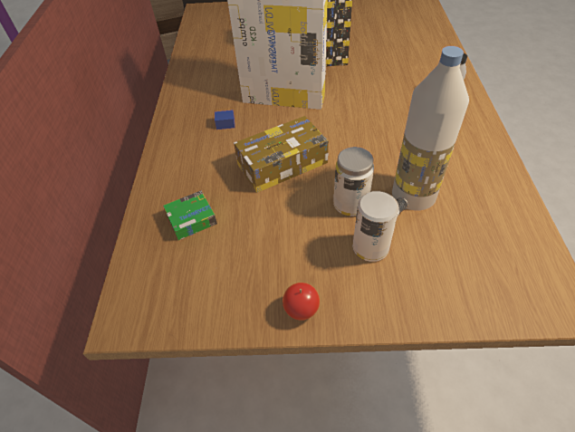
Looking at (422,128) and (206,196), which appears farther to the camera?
(206,196)

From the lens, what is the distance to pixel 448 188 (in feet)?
2.88

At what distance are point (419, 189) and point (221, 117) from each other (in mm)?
492

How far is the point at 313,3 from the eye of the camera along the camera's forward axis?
86.7cm

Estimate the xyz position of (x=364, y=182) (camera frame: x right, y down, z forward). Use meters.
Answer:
(0.137, -0.060, 0.770)

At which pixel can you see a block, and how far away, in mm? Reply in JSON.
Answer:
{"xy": [225, 120], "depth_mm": 1012}

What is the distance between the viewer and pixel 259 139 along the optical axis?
2.963ft

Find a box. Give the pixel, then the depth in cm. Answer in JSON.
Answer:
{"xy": [282, 153], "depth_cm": 87.3}

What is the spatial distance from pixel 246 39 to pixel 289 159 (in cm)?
30.5

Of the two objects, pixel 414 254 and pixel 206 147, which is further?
pixel 206 147

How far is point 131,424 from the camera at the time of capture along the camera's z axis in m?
1.18

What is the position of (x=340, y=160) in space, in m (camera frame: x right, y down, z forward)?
(0.095, -0.098, 0.764)

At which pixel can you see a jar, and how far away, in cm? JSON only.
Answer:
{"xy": [352, 178], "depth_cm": 76.1}

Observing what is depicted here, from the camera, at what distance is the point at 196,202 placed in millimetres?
847

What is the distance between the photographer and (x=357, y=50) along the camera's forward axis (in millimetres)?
1228

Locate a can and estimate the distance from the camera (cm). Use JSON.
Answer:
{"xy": [374, 225], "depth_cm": 69.3}

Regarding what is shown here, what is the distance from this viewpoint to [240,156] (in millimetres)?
896

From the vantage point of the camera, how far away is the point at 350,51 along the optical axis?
122.7cm

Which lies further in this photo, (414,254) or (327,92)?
(327,92)

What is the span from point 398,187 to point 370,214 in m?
0.17

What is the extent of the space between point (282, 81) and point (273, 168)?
27.2 centimetres
